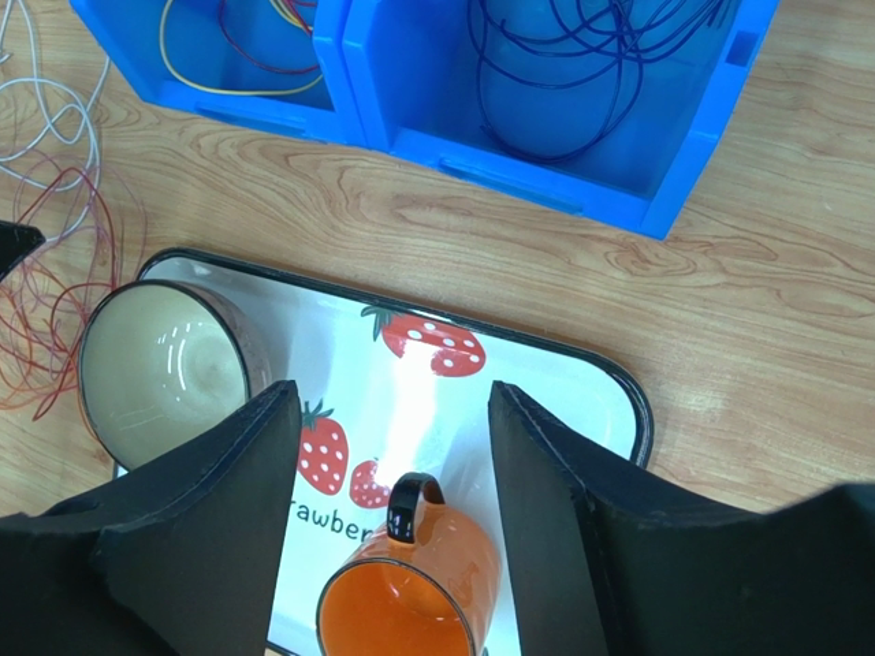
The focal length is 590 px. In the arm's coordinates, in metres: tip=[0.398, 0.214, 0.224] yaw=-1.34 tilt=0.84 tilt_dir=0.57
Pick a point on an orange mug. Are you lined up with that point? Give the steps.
Orange mug: at (428, 622)
Where the gripper would land, going straight down: (517, 320)
Gap right in the picture: about -0.045 m
Gap up in the picture: about -0.185 m
Picture right, in the arm's axes = (cos(yaw), sin(yaw)) = (cos(-1.34), sin(-1.34)) = (0.229, -0.973)
Picture up, in the arm's axes = (-sin(yaw), cos(yaw)) = (0.973, 0.229)
Move = gap right * picture right + gap up * picture up = -0.045 * (0.229, -0.973) + (-0.185) * (0.973, 0.229) = (-0.190, 0.001) m
Target = tip + move = (0.398, 0.214) + (-0.190, 0.001) = (0.208, 0.215) m
Distance to move = sqrt((-0.190)^2 + 0.001^2) = 0.190 m
Lined up (within 0.02 m)? 0.190 >= 0.02, so no
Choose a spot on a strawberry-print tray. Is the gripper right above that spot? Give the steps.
Strawberry-print tray: at (391, 362)
Where the gripper would land, going straight down: (517, 320)
Gap right in the picture: about -0.078 m
Gap up in the picture: about -0.029 m
Picture right, in the arm's axes = (cos(yaw), sin(yaw)) = (cos(-1.34), sin(-1.34)) = (0.229, -0.973)
Picture up, in the arm's axes = (-sin(yaw), cos(yaw)) = (0.973, 0.229)
Move = gap right * picture right + gap up * picture up = -0.078 * (0.229, -0.973) + (-0.029) * (0.973, 0.229) = (-0.046, 0.069) m
Target = tip + move = (0.398, 0.214) + (-0.046, 0.069) = (0.352, 0.283) m
Distance to move = sqrt((-0.046)^2 + 0.069^2) = 0.083 m
Lined up (within 0.02 m)? 0.083 >= 0.02, so no
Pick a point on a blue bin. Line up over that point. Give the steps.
Blue bin: at (408, 99)
Where the gripper would land, going straight down: (517, 320)
Gap right in the picture: about -0.048 m
Gap up in the picture: about 0.117 m
Picture right, in the arm's axes = (cos(yaw), sin(yaw)) = (cos(-1.34), sin(-1.34)) = (0.229, -0.973)
Picture up, in the arm's axes = (-sin(yaw), cos(yaw)) = (0.973, 0.229)
Move = gap right * picture right + gap up * picture up = -0.048 * (0.229, -0.973) + 0.117 * (0.973, 0.229) = (0.103, 0.073) m
Target = tip + move = (0.398, 0.214) + (0.103, 0.073) = (0.501, 0.287) m
Distance to move = sqrt(0.103^2 + 0.073^2) = 0.126 m
Lined up to begin with (within 0.02 m)? 0.126 >= 0.02, so no
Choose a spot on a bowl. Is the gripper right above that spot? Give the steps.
Bowl: at (172, 358)
Where the gripper would land, going straight down: (517, 320)
Gap right in the picture: about -0.234 m
Gap up in the picture: about -0.032 m
Picture right, in the arm's axes = (cos(yaw), sin(yaw)) = (cos(-1.34), sin(-1.34)) = (0.229, -0.973)
Picture up, in the arm's axes = (-sin(yaw), cos(yaw)) = (0.973, 0.229)
Move = gap right * picture right + gap up * picture up = -0.234 * (0.229, -0.973) + (-0.032) * (0.973, 0.229) = (-0.085, 0.220) m
Target = tip + move = (0.398, 0.214) + (-0.085, 0.220) = (0.313, 0.434) m
Distance to move = sqrt((-0.085)^2 + 0.220^2) = 0.236 m
Lined up (within 0.02 m)? 0.236 >= 0.02, so no
